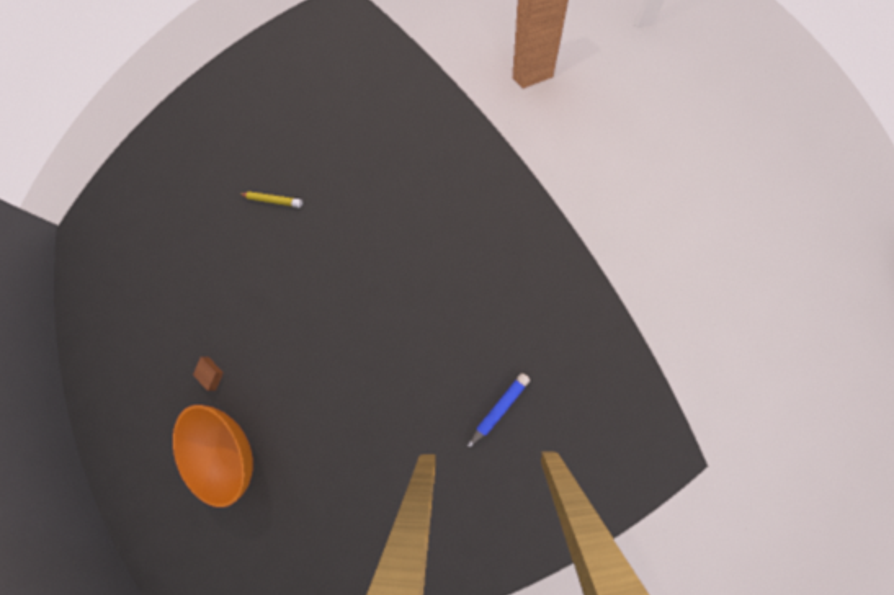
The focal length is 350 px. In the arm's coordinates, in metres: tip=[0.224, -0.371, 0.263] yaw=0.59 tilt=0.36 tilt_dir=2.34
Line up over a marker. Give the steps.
Marker: pixel (500, 407)
Where the gripper would land: (484, 395)
Error right in the image ~ 0.015 m
Error up in the image ~ -0.011 m
Image right, in the arm's axes = (cos(yaw), sin(yaw)) = (cos(0.59), sin(0.59)) = (0.831, 0.556)
Image up, in the arm's axes = (-sin(yaw), cos(yaw)) = (-0.556, 0.831)
Move = error right * image right + error up * image up = 0.015 * (0.831, 0.556) + (-0.011) * (-0.556, 0.831) = (0.019, -0.001) m
New position = tip + move = (0.224, -0.371) + (0.019, -0.001) = (0.243, -0.372) m
Distance to move = sqrt(0.019**2 + (-0.001)**2) = 0.019 m
Lined up before moving (within 0.02 m)? 0.019 < 0.02, so yes
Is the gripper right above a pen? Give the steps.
Pen: pixel (273, 200)
Where the gripper would land: (484, 395)
Error right in the image ~ -0.266 m
Error up in the image ~ 0.227 m
Image right, in the arm's axes = (cos(yaw), sin(yaw)) = (cos(0.59), sin(0.59)) = (0.831, 0.556)
Image up, in the arm's axes = (-sin(yaw), cos(yaw)) = (-0.556, 0.831)
Move = error right * image right + error up * image up = -0.266 * (0.831, 0.556) + 0.227 * (-0.556, 0.831) = (-0.347, 0.041) m
New position = tip + move = (0.224, -0.371) + (-0.347, 0.041) = (-0.123, -0.330) m
Distance to move = sqrt((-0.347)**2 + 0.041**2) = 0.349 m
Lined up (within 0.02 m)? 0.349 >= 0.02, so no
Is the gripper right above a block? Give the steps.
Block: pixel (208, 373)
Where the gripper would land: (484, 395)
Error right in the image ~ -0.337 m
Error up in the image ~ 0.004 m
Image right, in the arm's axes = (cos(yaw), sin(yaw)) = (cos(0.59), sin(0.59)) = (0.831, 0.556)
Image up, in the arm's axes = (-sin(yaw), cos(yaw)) = (-0.556, 0.831)
Move = error right * image right + error up * image up = -0.337 * (0.831, 0.556) + 0.004 * (-0.556, 0.831) = (-0.282, -0.184) m
New position = tip + move = (0.224, -0.371) + (-0.282, -0.184) = (-0.058, -0.555) m
Distance to move = sqrt((-0.282)**2 + (-0.184)**2) = 0.337 m
Lined up (within 0.02 m)? 0.337 >= 0.02, so no
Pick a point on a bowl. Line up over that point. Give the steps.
Bowl: pixel (211, 455)
Where the gripper would land: (484, 395)
Error right in the image ~ -0.343 m
Error up in the image ~ -0.105 m
Image right, in the arm's axes = (cos(yaw), sin(yaw)) = (cos(0.59), sin(0.59)) = (0.831, 0.556)
Image up, in the arm's axes = (-sin(yaw), cos(yaw)) = (-0.556, 0.831)
Move = error right * image right + error up * image up = -0.343 * (0.831, 0.556) + (-0.105) * (-0.556, 0.831) = (-0.227, -0.278) m
New position = tip + move = (0.224, -0.371) + (-0.227, -0.278) = (-0.003, -0.649) m
Distance to move = sqrt((-0.227)**2 + (-0.278)**2) = 0.359 m
Lined up before moving (within 0.02 m)? 0.359 >= 0.02, so no
